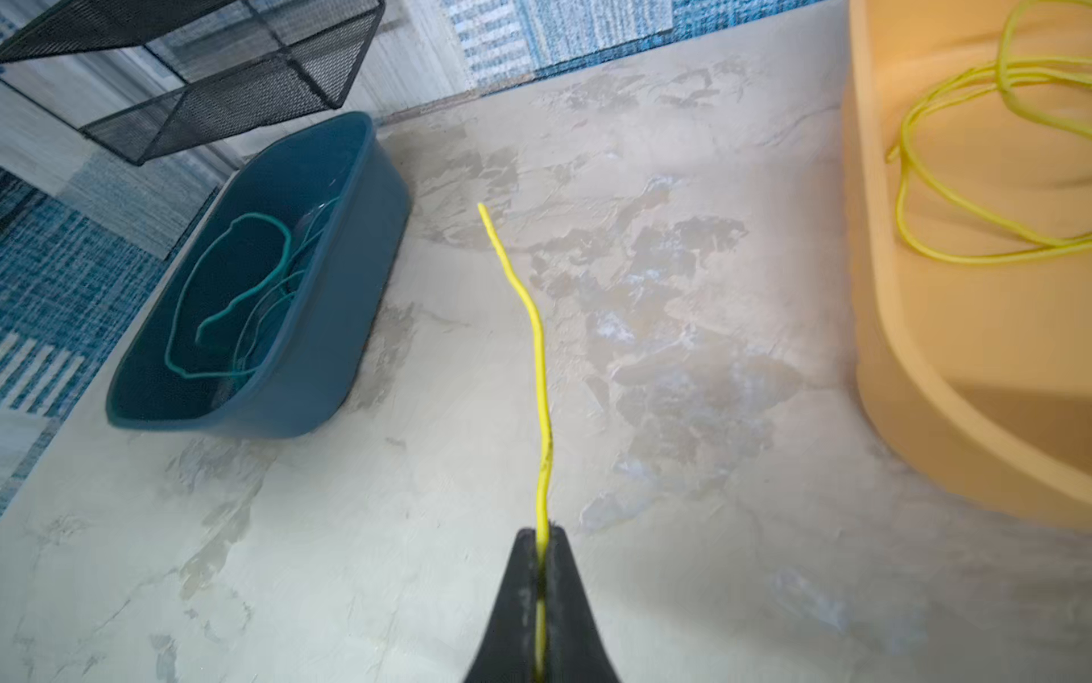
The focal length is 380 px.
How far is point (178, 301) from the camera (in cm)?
29.3
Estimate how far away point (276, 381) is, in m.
0.209
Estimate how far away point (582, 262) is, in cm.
24.2
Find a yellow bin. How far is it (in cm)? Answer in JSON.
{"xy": [972, 337], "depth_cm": 15.3}
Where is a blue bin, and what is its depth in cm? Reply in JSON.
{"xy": [331, 162], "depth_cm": 34.6}
